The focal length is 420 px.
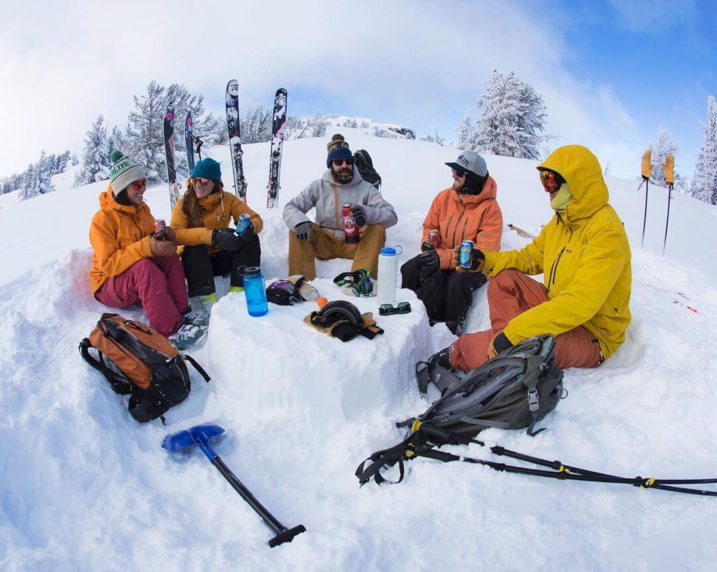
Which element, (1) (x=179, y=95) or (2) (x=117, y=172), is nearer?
(2) (x=117, y=172)

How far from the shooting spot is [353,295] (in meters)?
3.42

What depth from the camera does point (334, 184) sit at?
4504mm

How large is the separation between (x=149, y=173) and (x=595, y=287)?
12.3 meters

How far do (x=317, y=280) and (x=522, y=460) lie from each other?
7.68 ft

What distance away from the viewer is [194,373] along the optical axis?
9.86 ft

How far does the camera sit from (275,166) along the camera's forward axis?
6621mm

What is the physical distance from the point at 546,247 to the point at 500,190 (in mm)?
8462

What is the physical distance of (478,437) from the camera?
7.04 ft

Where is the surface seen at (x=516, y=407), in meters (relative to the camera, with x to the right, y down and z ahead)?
(0.80, 0.62, 2.13)

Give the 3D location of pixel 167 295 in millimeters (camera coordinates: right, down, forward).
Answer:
(-1539, 80, 3387)

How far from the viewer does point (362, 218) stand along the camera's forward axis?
13.6 ft

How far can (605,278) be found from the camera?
96.3 inches

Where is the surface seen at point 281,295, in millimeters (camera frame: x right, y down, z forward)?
(-598, 77, 3246)

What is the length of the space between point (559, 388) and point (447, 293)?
5.27 ft

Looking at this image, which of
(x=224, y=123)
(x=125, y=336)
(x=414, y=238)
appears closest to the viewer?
(x=125, y=336)

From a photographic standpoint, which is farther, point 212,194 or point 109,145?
point 109,145

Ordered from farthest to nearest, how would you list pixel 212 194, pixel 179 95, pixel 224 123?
pixel 224 123, pixel 179 95, pixel 212 194

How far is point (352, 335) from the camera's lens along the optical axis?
2.72 meters

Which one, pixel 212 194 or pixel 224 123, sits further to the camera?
pixel 224 123

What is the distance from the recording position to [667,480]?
5.92 ft

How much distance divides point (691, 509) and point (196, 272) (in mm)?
3708

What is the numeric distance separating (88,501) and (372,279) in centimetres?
278
